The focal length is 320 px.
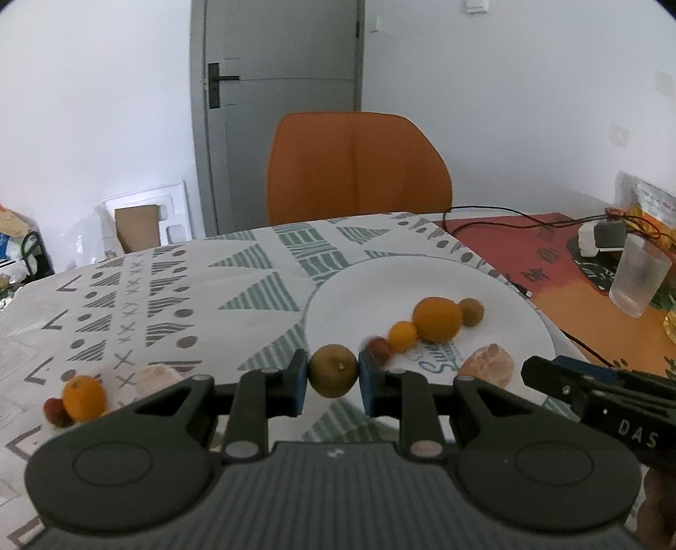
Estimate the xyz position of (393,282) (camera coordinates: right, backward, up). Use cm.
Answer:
(5.8, -30.5, 0.0)

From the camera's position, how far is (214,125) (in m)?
1.332

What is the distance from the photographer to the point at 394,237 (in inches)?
17.39

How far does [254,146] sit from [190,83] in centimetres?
48.4

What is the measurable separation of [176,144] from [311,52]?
0.830m

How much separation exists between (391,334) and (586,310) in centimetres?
29.5

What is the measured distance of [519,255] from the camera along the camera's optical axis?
43.6 centimetres

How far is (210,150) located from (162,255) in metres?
1.243

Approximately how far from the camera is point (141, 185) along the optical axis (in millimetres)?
1333

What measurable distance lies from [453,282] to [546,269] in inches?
9.01

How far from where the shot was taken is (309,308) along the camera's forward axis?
0.807 ft

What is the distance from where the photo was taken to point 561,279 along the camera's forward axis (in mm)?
379

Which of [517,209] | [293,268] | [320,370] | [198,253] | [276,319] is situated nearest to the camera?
[320,370]

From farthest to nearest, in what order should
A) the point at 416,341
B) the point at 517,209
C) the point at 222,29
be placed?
the point at 222,29, the point at 517,209, the point at 416,341

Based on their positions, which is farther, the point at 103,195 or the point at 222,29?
the point at 103,195

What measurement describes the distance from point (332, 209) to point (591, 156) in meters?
0.689

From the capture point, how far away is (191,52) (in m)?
1.074

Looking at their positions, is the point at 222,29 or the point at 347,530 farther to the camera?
the point at 222,29

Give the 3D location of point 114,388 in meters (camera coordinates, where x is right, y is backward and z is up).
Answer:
(-0.184, -0.203, -0.088)

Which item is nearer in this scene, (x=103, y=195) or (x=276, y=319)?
(x=276, y=319)

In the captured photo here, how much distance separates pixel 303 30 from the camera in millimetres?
1216

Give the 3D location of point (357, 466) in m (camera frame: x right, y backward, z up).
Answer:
(0.004, -0.054, -0.036)

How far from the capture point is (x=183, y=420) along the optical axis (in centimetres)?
6.6
